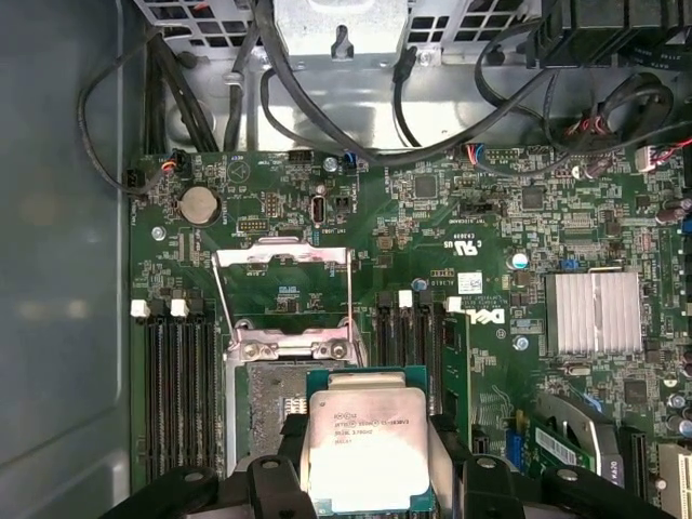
At what distance from the camera does the green board at pixel (440, 226) appear?
=> About 233 mm.
From where this photo was taken, how far away is the silver heatsink at pixel (595, 318)?
=> About 218 mm.
What would you say the width of the silver heatsink at pixel (595, 318) is?
=> About 45 mm.
